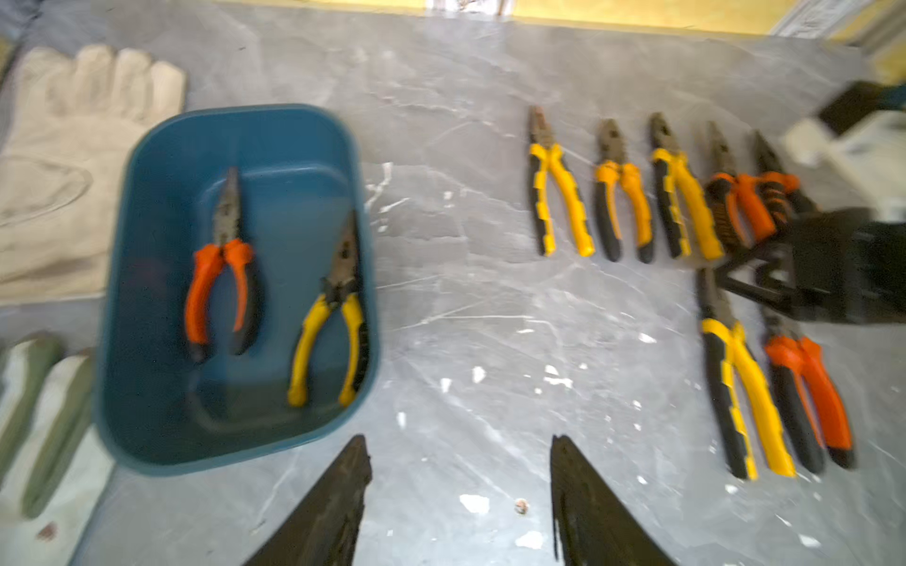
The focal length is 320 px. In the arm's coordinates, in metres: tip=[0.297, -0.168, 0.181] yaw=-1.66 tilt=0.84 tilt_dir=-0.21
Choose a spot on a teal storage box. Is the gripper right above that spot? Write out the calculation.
Teal storage box: at (275, 147)
Spot straight below the gripper: (428, 419)
Offset right in the image ≈ -0.144 m
Offset up in the image ≈ 0.214 m
Image right, in the arm's axes = (cos(yaw), sin(yaw)) = (cos(-1.66), sin(-1.66)) = (-0.089, -0.996)
Image up, in the arm's axes = (-sin(yaw), cos(yaw)) = (0.996, -0.089)
Move = offset right · image right + offset up · image up = -0.144 · (-0.089, -0.996) + 0.214 · (0.996, -0.089) = (0.226, 0.124) m
Target = tip + move = (0.297, -0.168) + (0.226, 0.124) = (0.523, -0.044) m
Length of the move = √(0.226² + 0.124²) = 0.258 m
Lined up (within 0.02 m)? 0.258 ≥ 0.02, so no
